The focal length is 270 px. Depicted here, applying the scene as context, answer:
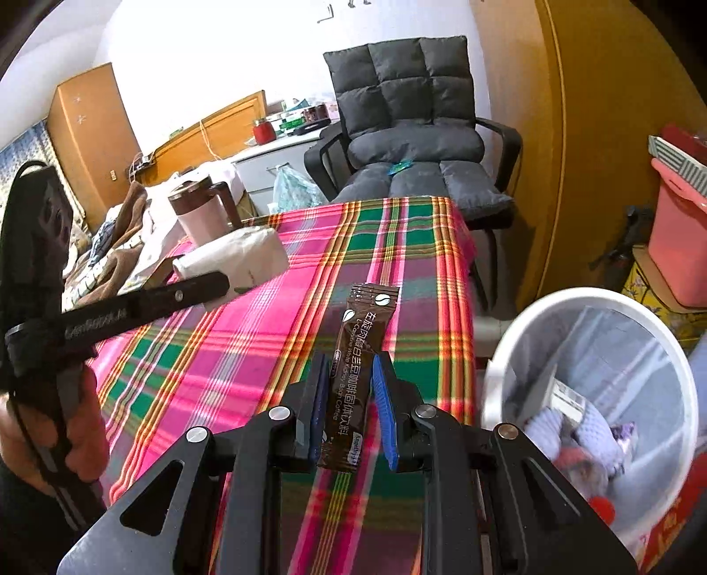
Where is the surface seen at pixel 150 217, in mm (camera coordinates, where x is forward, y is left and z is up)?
(1137, 1049, 405)

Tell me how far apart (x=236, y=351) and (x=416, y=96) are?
0.769 metres

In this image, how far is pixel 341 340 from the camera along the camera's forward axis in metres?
0.128

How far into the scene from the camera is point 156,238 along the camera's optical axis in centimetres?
78.0

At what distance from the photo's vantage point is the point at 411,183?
1.857 ft

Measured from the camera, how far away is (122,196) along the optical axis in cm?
149.3

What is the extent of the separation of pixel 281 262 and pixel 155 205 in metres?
1.428

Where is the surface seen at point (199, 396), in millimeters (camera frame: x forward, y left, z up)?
(224, 144, -101)

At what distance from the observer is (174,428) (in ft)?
0.654

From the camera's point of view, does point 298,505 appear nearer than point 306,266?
Yes

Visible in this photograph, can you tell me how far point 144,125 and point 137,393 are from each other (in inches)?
88.60

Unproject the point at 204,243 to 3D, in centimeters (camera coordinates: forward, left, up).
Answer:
(42.7, 25.0, 8.7)

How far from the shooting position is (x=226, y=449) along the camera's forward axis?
65 millimetres

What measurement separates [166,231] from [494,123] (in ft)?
3.585

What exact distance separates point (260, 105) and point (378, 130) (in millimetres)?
756

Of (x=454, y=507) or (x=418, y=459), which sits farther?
(x=418, y=459)

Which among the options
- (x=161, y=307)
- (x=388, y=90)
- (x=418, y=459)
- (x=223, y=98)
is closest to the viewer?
(x=418, y=459)

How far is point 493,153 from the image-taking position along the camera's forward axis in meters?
0.666

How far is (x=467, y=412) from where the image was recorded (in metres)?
0.162

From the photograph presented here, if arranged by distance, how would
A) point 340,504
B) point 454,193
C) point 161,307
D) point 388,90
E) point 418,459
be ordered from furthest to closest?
1. point 388,90
2. point 454,193
3. point 340,504
4. point 161,307
5. point 418,459

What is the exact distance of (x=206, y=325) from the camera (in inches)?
11.86

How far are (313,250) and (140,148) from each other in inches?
92.24
